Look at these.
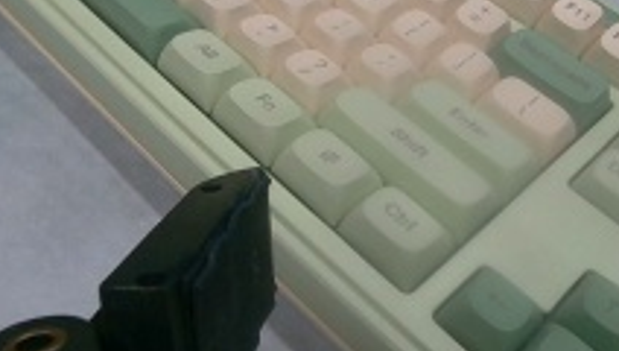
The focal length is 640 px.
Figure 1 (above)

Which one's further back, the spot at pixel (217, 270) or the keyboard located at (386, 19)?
keyboard located at (386, 19)
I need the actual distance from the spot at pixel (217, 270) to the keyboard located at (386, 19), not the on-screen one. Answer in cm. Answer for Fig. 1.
13.5
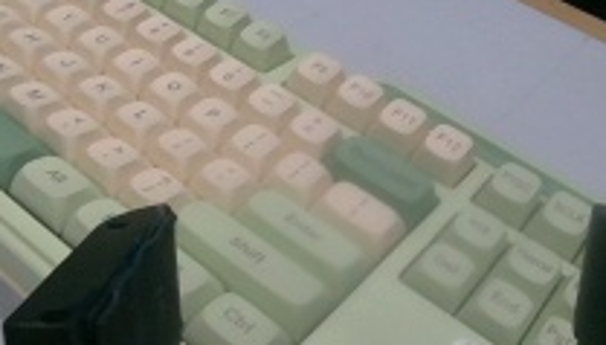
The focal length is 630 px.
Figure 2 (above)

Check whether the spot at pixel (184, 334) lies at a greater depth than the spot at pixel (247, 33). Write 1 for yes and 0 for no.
0
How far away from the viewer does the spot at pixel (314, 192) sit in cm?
19.8
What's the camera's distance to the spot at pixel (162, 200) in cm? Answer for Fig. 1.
17.8
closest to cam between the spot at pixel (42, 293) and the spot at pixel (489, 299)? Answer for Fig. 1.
spot at pixel (489, 299)
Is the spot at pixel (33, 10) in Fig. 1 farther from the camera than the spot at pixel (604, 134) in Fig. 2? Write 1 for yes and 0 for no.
0
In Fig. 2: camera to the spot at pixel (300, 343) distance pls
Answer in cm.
16.0
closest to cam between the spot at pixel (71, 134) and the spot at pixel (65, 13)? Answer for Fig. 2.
spot at pixel (71, 134)
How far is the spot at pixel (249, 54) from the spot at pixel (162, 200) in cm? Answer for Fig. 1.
4.6
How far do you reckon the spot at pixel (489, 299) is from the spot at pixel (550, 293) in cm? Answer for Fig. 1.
1.9
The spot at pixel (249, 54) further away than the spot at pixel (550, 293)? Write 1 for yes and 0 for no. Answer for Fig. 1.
1
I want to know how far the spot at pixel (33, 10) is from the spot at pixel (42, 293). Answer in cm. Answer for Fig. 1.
8.6
